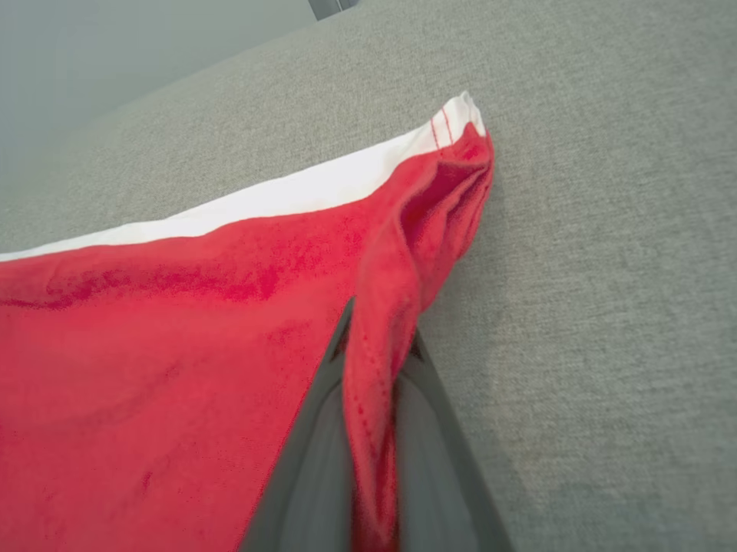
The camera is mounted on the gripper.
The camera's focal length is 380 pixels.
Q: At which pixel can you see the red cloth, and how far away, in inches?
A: column 100, row 344, 6.3in
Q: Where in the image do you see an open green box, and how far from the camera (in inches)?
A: Can't see any open green box.
